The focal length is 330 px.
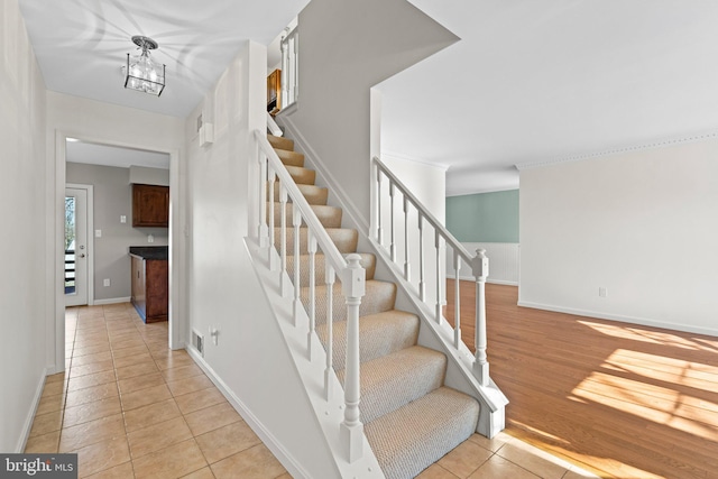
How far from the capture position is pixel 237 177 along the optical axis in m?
2.32

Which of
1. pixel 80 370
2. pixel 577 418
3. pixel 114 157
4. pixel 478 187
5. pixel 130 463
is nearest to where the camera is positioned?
pixel 130 463

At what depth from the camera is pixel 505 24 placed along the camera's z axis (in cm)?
195

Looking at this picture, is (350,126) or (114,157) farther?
(114,157)

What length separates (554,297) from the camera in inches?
199

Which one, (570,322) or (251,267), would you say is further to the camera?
(570,322)

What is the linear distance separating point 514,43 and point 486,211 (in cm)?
676

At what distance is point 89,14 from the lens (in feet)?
6.15

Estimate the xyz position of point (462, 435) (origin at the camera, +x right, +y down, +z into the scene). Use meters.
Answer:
(0.58, 1.10, 1.84)

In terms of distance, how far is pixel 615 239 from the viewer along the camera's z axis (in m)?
4.52

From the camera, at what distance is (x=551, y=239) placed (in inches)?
201

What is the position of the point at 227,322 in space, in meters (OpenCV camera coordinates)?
(-0.96, 0.60, 2.39)

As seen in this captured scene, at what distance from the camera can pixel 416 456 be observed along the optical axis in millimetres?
1579

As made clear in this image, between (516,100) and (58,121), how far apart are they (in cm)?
408

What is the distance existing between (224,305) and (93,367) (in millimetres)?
1596

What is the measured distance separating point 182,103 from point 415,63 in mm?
2209

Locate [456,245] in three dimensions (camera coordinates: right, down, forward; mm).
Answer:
(656, 38, 2221)

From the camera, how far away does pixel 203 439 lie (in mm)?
1896

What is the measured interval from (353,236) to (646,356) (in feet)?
10.1

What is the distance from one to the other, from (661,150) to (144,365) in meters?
6.33

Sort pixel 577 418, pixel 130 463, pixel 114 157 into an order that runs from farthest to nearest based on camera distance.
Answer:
pixel 114 157
pixel 577 418
pixel 130 463

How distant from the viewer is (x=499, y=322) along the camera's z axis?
4.38 metres

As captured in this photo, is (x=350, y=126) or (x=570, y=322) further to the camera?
(x=570, y=322)
